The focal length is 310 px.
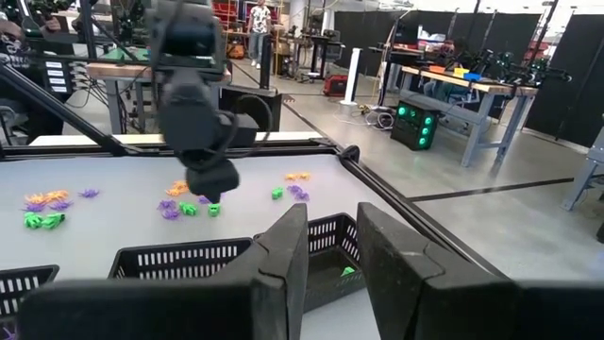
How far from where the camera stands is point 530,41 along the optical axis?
12.640 ft

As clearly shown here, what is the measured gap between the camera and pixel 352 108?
4929 mm

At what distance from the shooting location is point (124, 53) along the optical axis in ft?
5.807

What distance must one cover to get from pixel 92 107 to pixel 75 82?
49.5 centimetres

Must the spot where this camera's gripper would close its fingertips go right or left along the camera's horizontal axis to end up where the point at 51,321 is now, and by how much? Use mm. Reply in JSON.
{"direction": "left", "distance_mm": 39}

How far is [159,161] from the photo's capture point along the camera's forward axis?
2.242 feet

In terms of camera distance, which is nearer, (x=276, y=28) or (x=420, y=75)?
(x=420, y=75)

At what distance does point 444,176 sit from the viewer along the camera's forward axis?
2945 mm

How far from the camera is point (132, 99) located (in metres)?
2.067

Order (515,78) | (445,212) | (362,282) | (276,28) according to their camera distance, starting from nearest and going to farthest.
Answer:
(362,282), (445,212), (515,78), (276,28)

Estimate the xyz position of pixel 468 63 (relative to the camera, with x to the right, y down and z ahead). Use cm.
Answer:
(182.4, -115.9, 333.2)

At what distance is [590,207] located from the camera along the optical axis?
2667 millimetres

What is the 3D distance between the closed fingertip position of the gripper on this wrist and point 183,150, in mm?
294

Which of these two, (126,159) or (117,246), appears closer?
(117,246)

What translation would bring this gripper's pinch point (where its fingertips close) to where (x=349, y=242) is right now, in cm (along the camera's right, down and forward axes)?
(6.1, 9.1, 35.3)

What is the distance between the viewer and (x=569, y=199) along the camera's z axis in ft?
8.546

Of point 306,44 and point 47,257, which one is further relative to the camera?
point 306,44

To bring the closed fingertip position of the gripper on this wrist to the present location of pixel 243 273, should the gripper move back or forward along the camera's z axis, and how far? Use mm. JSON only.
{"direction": "back", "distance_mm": 49}

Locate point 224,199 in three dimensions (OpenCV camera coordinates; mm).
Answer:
(-145, 56, 573)

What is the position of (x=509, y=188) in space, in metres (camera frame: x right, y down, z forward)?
(1.934, 0.175, 2.838)

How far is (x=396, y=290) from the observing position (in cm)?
7.2

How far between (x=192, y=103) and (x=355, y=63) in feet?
15.370

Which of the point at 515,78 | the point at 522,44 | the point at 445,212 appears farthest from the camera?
the point at 522,44

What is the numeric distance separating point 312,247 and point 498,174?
3.335 meters

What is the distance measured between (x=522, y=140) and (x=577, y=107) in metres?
0.719

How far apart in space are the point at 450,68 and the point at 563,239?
2.076 metres

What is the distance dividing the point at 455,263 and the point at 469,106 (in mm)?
3839
